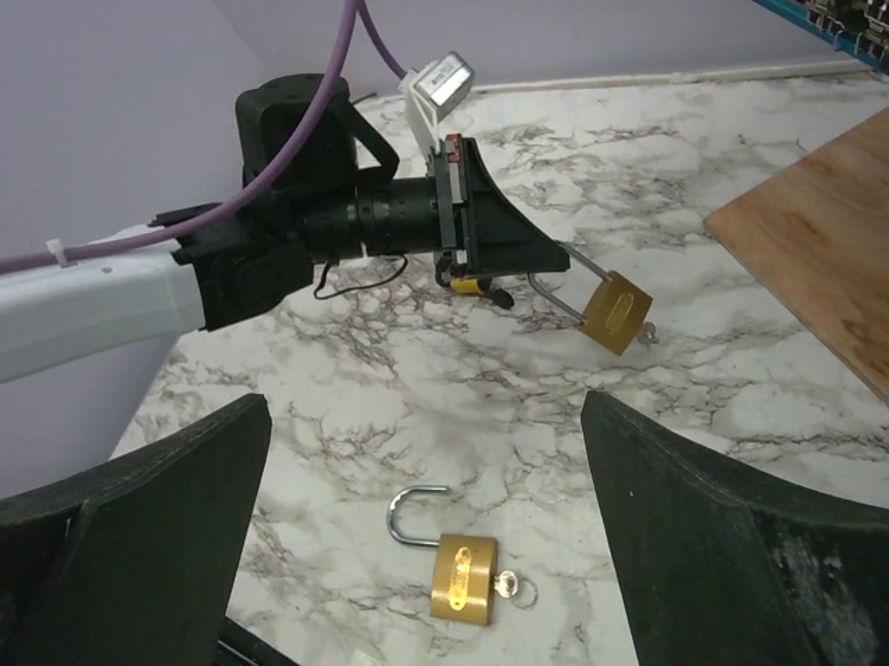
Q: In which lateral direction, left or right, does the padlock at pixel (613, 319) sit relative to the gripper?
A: right
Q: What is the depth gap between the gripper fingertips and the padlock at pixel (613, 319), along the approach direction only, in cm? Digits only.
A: 21.5
